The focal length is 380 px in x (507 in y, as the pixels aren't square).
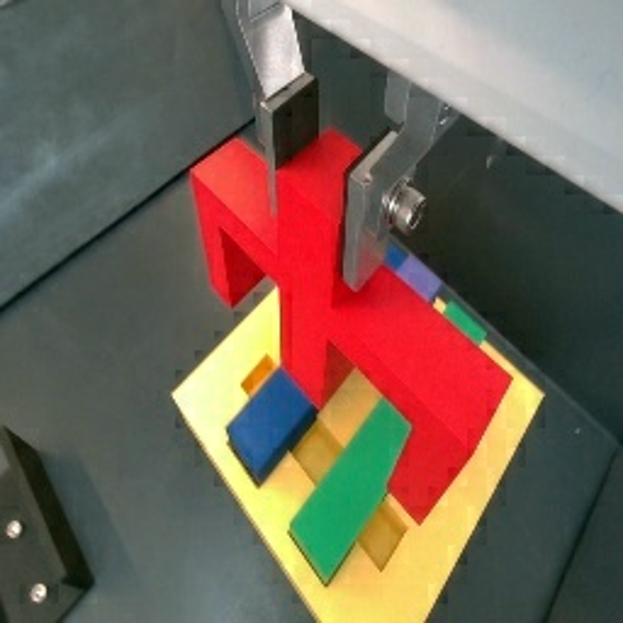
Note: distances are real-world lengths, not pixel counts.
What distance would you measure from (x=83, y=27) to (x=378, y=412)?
480 mm

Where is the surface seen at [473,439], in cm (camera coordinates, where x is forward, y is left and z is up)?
(12.9, -5.8, -3.3)

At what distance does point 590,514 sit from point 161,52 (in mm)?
613

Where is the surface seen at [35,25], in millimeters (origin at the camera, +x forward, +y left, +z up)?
(432, 309, 246)

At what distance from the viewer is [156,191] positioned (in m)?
0.498

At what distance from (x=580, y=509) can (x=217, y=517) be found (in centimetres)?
32.5

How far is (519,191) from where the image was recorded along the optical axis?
1.103 ft

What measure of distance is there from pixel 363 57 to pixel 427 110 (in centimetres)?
34.0

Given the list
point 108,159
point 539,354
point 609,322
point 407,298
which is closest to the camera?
point 407,298

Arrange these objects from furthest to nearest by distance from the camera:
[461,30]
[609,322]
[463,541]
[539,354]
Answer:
[539,354] > [609,322] > [463,541] > [461,30]

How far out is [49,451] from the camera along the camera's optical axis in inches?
14.13

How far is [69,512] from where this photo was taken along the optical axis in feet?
1.103

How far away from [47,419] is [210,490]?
17.6 centimetres

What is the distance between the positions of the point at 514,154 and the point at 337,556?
287 mm

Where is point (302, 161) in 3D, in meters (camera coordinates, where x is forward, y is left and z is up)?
(0.142, 0.001, 0.042)

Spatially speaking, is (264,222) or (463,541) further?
(463,541)

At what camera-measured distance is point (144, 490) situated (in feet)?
1.129

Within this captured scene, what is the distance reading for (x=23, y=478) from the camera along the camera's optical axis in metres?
0.302

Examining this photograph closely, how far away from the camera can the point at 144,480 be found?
0.348 m

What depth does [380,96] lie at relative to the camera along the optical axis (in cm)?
40.6

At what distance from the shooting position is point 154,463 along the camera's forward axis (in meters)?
0.355

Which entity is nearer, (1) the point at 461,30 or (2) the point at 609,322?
(1) the point at 461,30

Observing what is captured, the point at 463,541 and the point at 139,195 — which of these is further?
the point at 139,195
